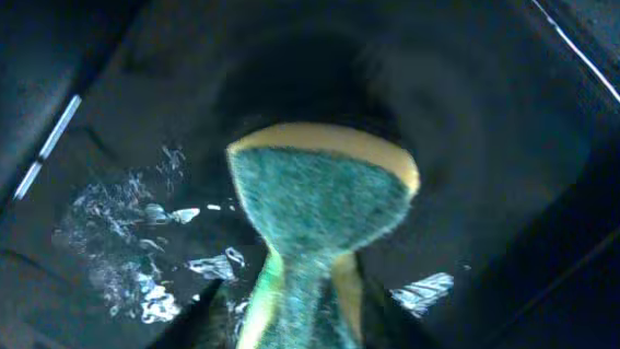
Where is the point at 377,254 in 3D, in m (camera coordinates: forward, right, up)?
(0.133, 0.025, -0.030)

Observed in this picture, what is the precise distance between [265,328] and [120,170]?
0.229 ft

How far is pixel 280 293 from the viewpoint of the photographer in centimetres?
10.1

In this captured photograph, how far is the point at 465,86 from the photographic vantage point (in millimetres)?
115

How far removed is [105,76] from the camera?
0.106 meters

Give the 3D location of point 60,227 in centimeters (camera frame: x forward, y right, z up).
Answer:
(12.1, -8.8, -1.8)

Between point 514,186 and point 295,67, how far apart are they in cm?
8.7

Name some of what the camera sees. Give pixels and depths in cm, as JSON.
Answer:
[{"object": "black tray floor", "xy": [494, 138], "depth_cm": 12.1}, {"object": "sponge", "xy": [318, 202], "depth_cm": 8.8}]

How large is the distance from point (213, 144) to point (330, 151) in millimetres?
47

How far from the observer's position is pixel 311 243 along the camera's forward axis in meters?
0.091

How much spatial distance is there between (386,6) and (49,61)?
0.095 metres

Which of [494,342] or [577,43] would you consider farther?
[494,342]

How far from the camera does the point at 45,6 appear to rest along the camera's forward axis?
3.01 inches

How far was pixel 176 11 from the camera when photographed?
0.102 m

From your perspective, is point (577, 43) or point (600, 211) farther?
point (600, 211)

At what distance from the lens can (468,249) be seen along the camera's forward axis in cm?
13.4

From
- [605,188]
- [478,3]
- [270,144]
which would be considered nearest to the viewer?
[270,144]

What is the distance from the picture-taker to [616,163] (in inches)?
4.98
